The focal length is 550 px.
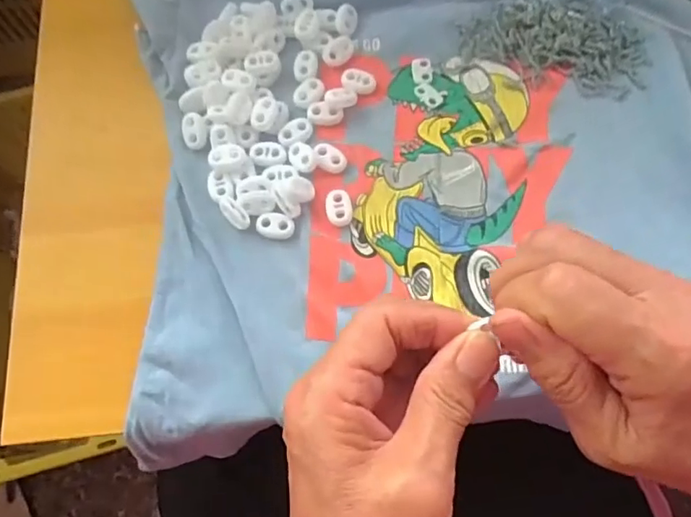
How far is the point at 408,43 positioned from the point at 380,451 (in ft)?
0.887

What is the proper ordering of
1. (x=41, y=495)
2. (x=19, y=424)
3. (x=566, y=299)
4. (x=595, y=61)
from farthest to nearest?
(x=41, y=495)
(x=595, y=61)
(x=19, y=424)
(x=566, y=299)

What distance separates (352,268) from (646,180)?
18.0 centimetres

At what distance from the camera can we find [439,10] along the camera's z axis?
366 mm

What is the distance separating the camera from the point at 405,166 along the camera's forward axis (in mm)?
336

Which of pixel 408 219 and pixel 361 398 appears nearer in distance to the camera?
pixel 361 398

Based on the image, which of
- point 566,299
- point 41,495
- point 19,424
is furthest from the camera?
point 41,495

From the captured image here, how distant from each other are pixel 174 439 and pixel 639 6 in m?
0.388

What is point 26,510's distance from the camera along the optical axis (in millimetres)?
770

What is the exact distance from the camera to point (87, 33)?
0.391 meters

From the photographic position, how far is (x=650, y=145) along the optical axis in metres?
0.327

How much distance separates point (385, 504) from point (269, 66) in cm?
27.3

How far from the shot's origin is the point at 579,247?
198 mm

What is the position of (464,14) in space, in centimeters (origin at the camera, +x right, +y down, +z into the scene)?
(7.8, -16.1, 36.4)

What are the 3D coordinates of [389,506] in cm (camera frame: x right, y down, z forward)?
(1.4, 7.9, 17.6)

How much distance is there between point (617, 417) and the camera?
19.5 cm

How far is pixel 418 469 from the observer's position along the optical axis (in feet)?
0.590

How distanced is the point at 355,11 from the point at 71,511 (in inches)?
30.03

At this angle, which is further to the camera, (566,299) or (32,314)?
(32,314)

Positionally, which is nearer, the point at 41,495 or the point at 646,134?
the point at 646,134

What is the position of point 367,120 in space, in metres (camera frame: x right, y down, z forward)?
(0.014, -0.087, 0.348)

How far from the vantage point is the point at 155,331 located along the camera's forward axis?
31.0 cm

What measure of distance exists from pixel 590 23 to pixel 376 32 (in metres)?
0.137
